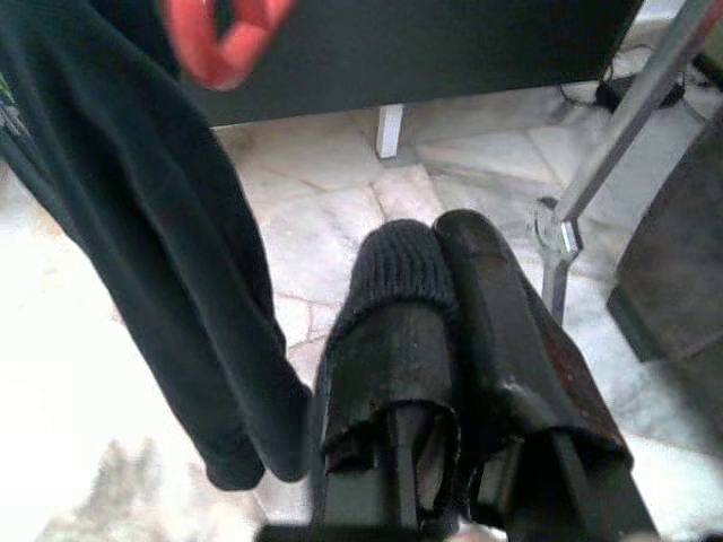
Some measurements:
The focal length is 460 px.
point 446,489 depth estimate (centimetres) ... 6
point 347,199 depth estimate (centimetres) ... 96
point 549,258 depth estimate (centimetres) ... 52
point 512,79 depth estimate (centimetres) ... 83
point 458,488 depth estimate (centimetres) ... 7
point 610,43 depth estimate (centimetres) ... 82
depth to point 601,499 (centimetres) ... 6
point 458,488–point 601,499 distance (centimetres) ... 2
